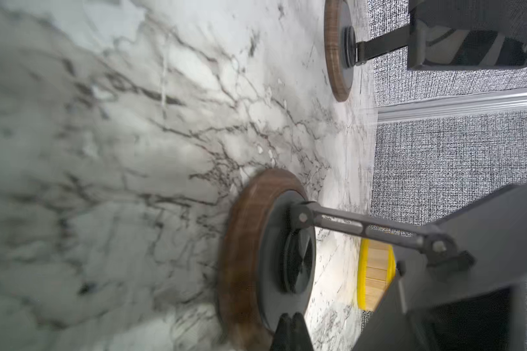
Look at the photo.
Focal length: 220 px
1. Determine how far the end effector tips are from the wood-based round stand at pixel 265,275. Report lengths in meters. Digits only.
0.022
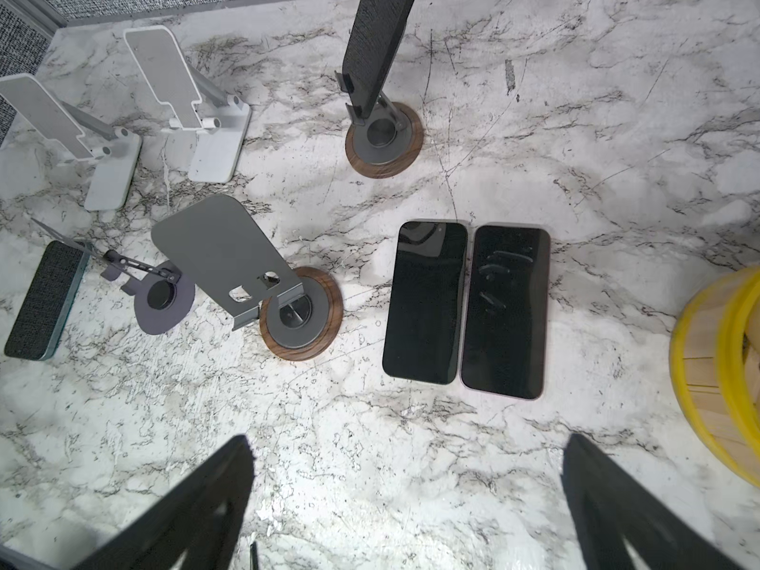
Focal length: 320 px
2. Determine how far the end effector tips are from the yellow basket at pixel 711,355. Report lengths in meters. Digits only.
0.245
